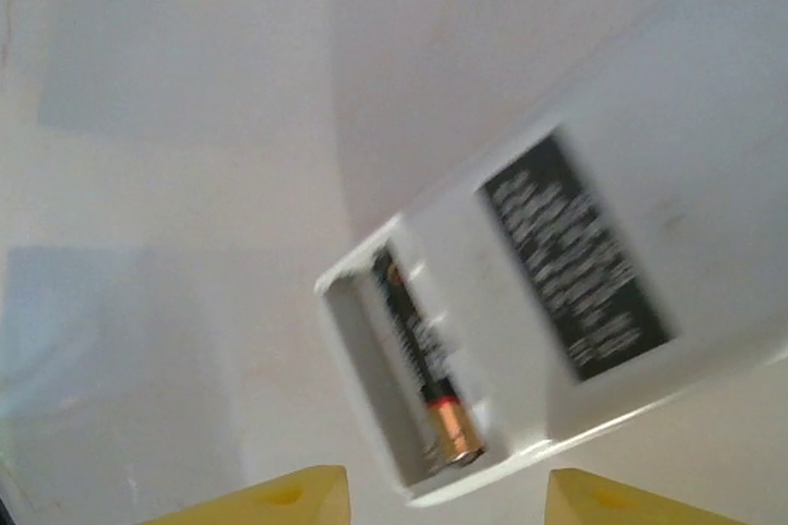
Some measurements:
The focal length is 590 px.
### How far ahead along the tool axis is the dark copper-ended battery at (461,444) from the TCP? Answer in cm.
1.3 cm

